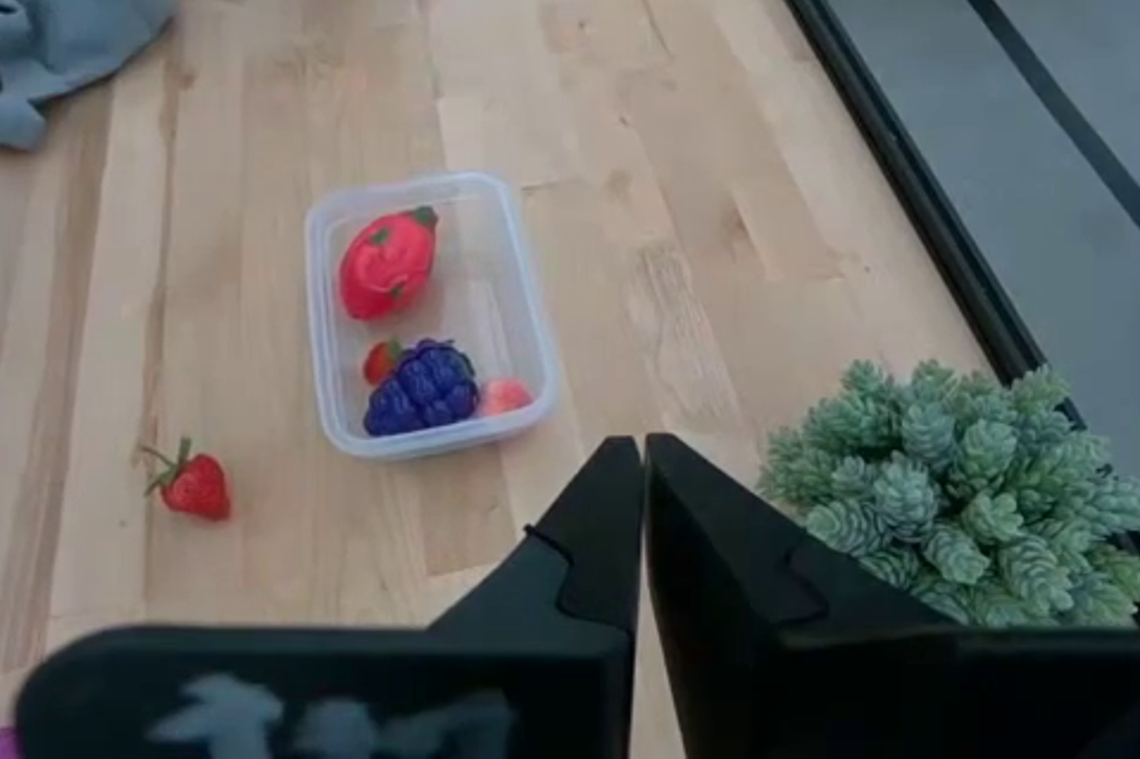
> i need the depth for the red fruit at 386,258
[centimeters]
Roughly 44.1 cm.
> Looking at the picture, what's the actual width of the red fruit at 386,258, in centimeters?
I'd estimate 5.2 cm.
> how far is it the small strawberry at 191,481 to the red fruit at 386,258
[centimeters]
Around 15.6 cm, point to point.
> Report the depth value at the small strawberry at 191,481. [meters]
0.389 m, roughly.
